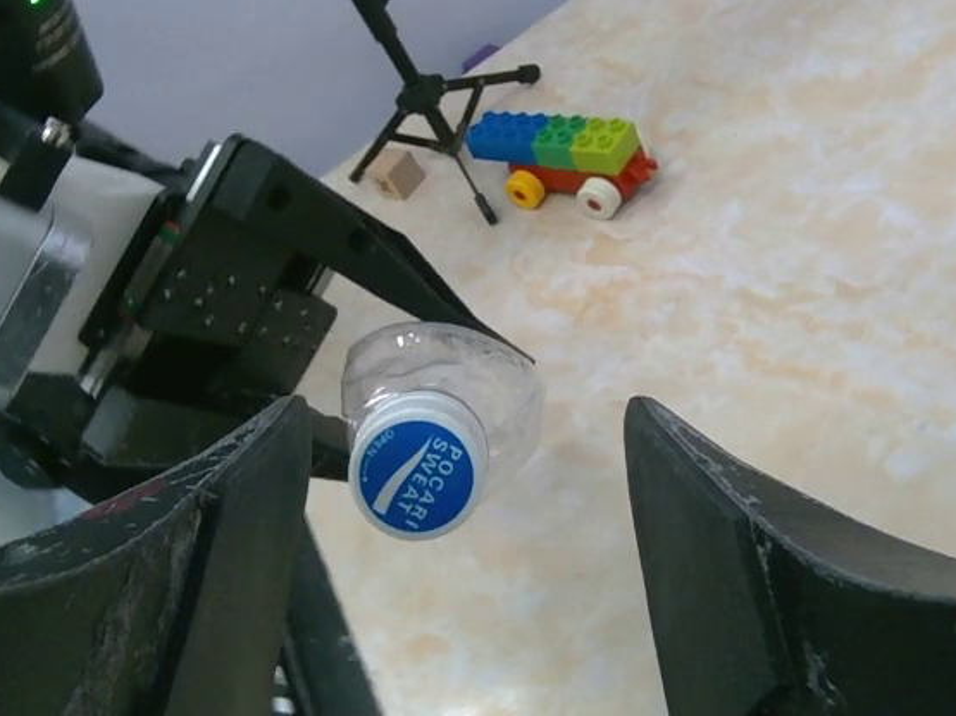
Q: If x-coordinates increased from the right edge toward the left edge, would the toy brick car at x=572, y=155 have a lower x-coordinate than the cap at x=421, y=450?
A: Yes.
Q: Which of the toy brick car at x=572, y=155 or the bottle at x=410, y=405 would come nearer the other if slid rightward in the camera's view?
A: The bottle.
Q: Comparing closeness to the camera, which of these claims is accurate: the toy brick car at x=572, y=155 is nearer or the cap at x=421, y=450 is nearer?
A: The cap is nearer.
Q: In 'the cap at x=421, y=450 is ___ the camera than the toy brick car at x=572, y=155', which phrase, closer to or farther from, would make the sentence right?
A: Closer to.
